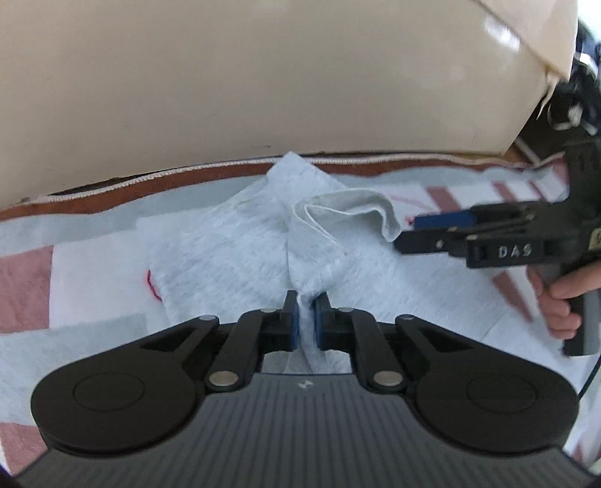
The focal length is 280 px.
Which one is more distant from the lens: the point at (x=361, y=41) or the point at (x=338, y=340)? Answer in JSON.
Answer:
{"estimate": "point at (x=361, y=41)"}
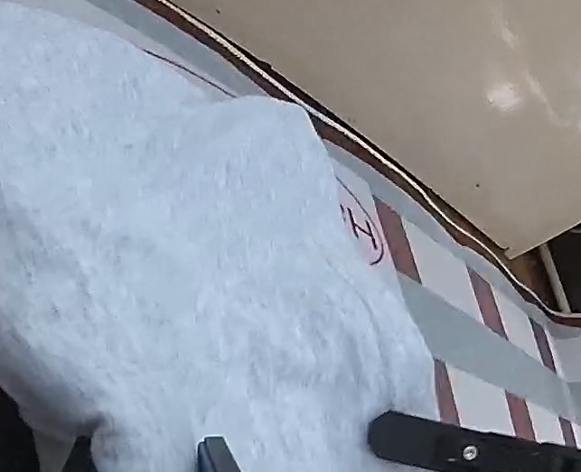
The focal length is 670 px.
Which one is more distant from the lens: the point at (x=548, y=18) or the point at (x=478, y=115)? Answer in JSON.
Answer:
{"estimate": "point at (x=478, y=115)"}
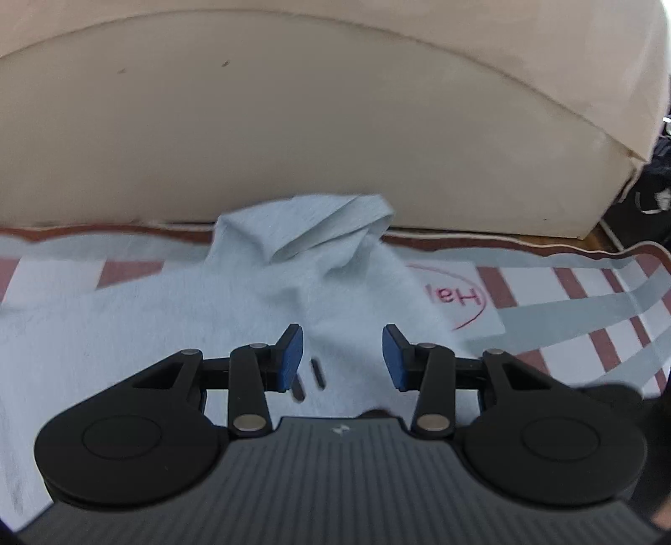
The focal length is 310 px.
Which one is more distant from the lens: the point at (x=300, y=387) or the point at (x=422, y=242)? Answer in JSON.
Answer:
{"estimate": "point at (x=422, y=242)"}
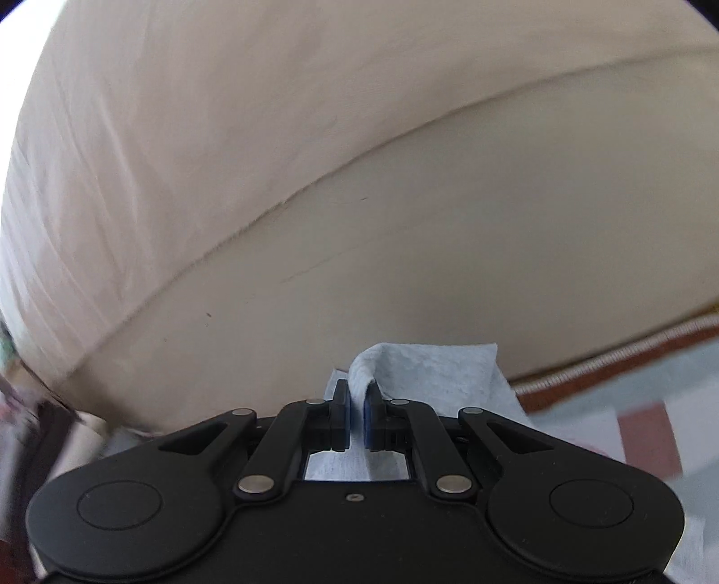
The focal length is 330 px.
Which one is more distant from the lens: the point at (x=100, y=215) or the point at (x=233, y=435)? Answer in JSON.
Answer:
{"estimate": "point at (x=100, y=215)"}
